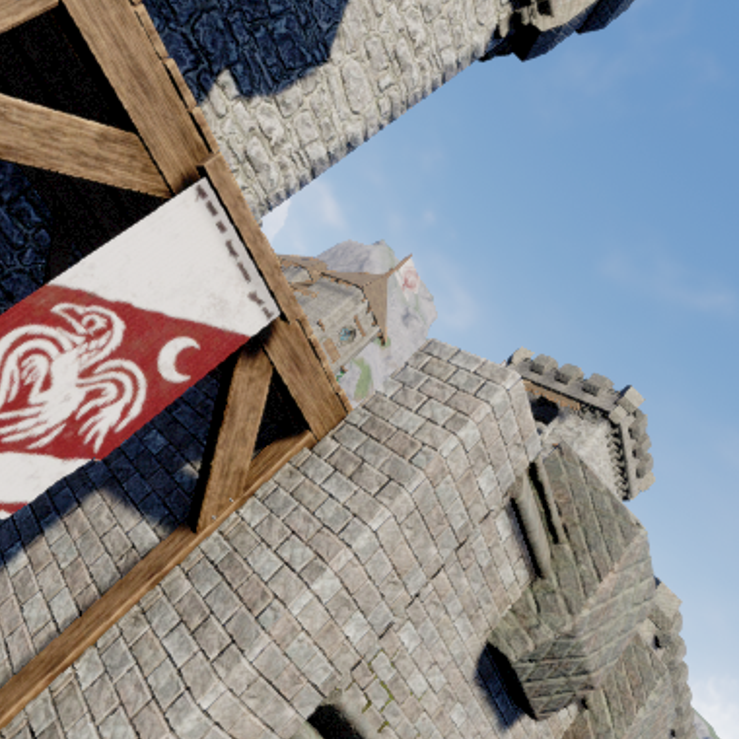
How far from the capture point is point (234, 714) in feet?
13.5

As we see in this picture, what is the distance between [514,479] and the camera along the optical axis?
17.9 feet

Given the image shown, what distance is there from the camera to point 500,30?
41.0 ft

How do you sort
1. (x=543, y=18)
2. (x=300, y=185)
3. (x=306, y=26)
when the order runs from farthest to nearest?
1. (x=543, y=18)
2. (x=300, y=185)
3. (x=306, y=26)

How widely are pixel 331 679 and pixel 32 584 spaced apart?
2.56 metres

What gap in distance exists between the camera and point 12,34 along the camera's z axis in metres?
3.94

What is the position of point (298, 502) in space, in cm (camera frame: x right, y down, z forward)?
(-56, 99, 479)

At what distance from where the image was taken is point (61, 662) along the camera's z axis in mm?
4369

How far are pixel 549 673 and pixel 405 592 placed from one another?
7.13ft

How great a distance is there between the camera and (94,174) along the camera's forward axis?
3.40m

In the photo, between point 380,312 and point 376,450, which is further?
point 380,312

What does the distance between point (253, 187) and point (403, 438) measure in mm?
6698

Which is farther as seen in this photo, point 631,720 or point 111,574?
point 631,720

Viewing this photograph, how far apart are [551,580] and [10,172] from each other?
803 cm

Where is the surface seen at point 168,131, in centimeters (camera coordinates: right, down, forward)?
(-122, -144, 355)

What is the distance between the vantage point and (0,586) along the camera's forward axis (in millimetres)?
5185

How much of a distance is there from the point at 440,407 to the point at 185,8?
23.8ft

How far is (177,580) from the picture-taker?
4.63 m

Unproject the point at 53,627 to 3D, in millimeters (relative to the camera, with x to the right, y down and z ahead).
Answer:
(-2392, 1919, 4698)

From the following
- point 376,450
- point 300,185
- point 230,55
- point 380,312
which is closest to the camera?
point 376,450

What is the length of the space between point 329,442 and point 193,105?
9.12 feet

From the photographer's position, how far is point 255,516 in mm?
4825

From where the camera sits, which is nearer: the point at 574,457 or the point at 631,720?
the point at 574,457
